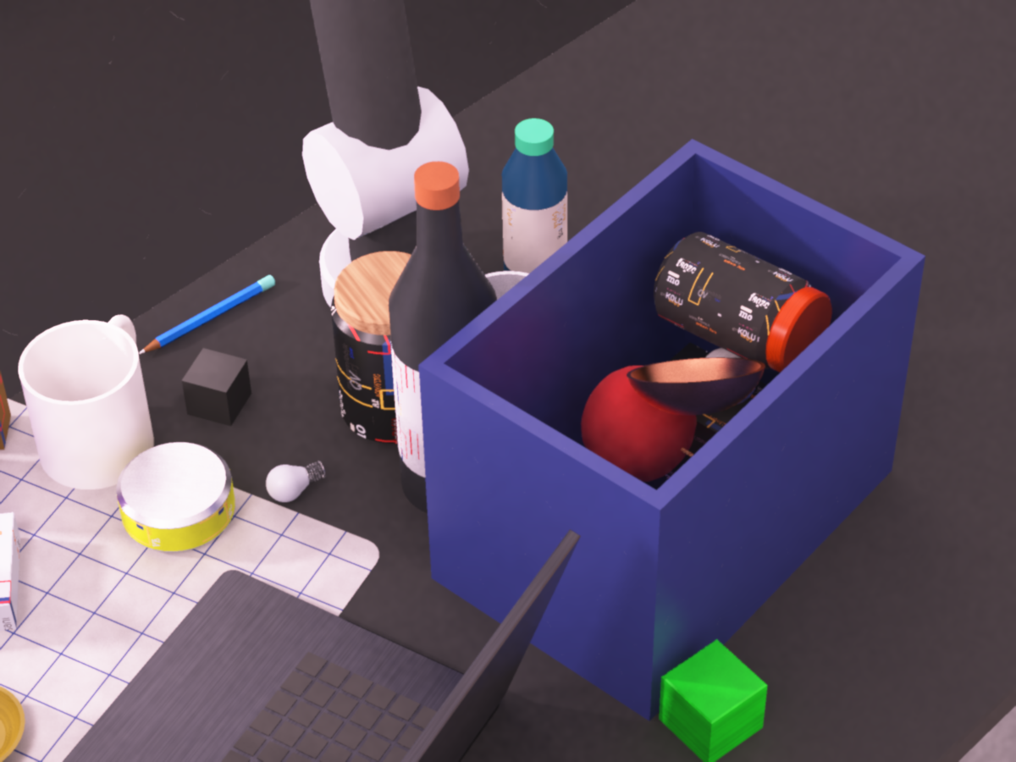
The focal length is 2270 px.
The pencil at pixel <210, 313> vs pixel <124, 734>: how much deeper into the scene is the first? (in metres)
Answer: 0.29 m
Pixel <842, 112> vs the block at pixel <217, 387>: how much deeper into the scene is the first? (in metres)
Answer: 0.28 m
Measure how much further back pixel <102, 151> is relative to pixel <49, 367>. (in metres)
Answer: 0.41 m
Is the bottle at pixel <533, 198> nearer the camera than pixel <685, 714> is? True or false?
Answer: false
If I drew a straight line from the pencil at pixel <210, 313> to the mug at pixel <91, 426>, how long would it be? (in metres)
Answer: 0.20 m
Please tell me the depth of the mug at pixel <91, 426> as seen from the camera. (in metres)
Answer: 1.67 m
